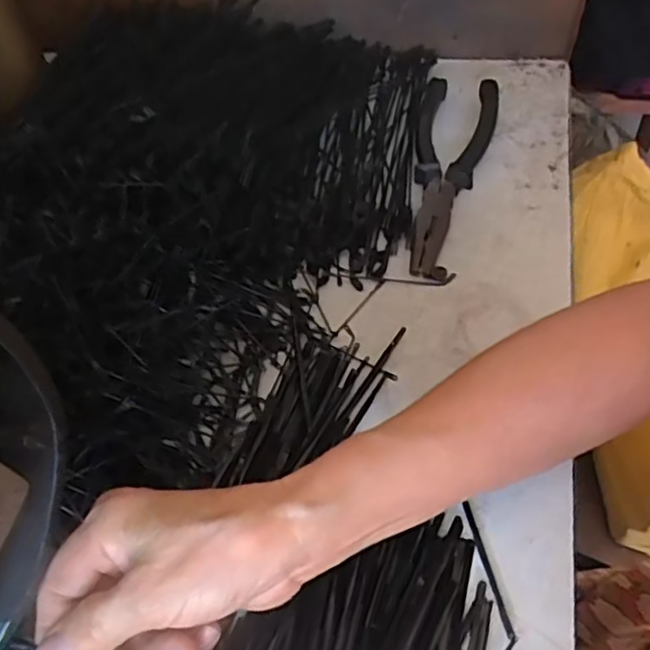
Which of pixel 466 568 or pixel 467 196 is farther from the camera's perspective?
pixel 467 196

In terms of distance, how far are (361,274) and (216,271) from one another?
0.094m

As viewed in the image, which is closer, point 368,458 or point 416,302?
point 368,458

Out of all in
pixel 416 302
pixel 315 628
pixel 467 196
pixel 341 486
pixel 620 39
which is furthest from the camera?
pixel 620 39

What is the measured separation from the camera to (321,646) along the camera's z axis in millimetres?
299

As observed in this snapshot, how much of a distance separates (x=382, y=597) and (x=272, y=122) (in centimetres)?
31.7

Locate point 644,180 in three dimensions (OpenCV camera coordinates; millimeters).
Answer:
(330, -149, 661)

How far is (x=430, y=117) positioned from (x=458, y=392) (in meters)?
0.266

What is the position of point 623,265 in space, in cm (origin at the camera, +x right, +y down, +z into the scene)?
(31.3, -6.3, 67.1)

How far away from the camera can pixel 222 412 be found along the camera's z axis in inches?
14.72

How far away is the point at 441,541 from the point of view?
0.323 metres

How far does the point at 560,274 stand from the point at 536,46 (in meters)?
0.223

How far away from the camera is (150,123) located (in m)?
0.429

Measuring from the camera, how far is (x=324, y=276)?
0.422 meters

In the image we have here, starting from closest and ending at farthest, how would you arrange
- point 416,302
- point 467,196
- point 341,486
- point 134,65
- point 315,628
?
point 341,486
point 315,628
point 416,302
point 467,196
point 134,65

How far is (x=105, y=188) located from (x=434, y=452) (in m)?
0.273

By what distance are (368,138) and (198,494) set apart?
1.066ft

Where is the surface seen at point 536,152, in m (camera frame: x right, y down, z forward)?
(0.154, -0.126, 0.467)

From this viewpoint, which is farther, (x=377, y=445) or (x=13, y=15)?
(x=13, y=15)

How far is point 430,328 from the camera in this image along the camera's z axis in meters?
0.395

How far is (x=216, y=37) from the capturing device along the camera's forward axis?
0.519m

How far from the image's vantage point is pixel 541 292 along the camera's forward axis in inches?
15.85

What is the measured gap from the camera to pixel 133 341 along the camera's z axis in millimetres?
368
